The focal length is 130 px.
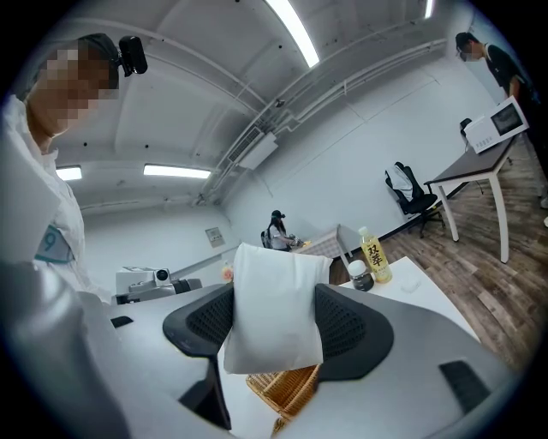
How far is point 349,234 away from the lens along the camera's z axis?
2210 millimetres

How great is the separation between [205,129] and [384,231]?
362.5cm

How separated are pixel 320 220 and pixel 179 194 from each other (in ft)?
10.01

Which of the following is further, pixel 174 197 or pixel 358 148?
pixel 174 197

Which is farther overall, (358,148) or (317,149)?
(317,149)

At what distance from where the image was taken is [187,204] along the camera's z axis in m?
2.88

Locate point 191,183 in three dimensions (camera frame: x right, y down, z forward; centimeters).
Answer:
(-194.8, -84.2, 264.4)

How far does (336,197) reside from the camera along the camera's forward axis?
7.293ft

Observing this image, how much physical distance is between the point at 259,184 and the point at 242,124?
1341 millimetres

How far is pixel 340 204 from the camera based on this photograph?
2213mm

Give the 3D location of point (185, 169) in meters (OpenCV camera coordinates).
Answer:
(-1.376, -0.778, 1.675)

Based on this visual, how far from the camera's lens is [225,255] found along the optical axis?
3.13 meters

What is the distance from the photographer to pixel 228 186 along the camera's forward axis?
11.120ft

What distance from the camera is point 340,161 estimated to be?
82.02 inches

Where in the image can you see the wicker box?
(287,386)

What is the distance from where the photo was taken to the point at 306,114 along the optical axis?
184.7 centimetres

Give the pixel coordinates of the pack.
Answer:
[272,300]

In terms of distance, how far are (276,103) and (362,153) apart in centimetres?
163.3

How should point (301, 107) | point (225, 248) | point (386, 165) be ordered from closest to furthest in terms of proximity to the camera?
1. point (386, 165)
2. point (301, 107)
3. point (225, 248)
